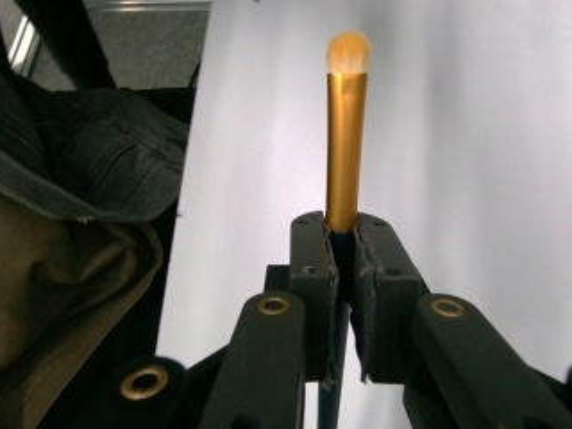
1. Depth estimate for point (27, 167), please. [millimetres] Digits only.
272
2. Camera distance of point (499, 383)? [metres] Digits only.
0.052
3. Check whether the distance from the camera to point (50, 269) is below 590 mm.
yes
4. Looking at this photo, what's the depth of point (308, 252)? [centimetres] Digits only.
8.6
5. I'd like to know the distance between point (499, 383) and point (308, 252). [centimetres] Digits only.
4.4
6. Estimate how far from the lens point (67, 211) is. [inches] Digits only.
11.3
